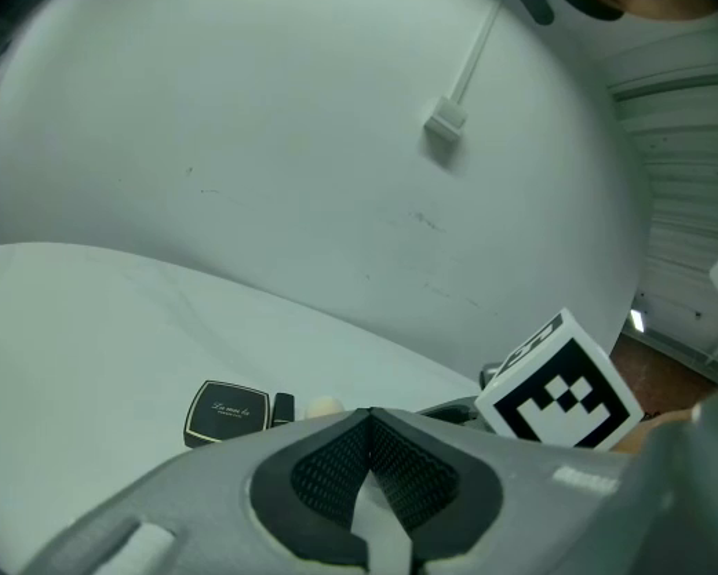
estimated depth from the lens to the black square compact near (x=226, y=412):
6 inches.
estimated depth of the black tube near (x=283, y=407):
7 inches.
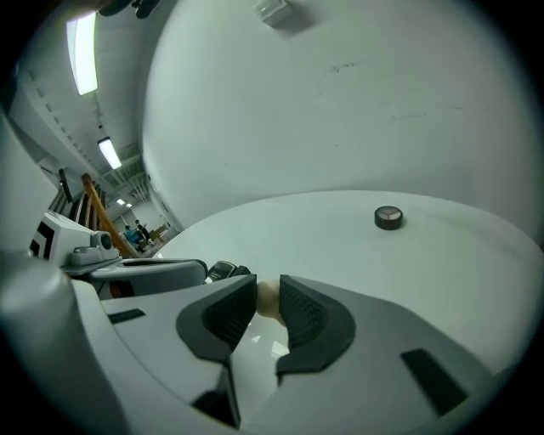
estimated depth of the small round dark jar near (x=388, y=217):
7 inches.
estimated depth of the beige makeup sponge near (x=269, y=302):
4 inches.
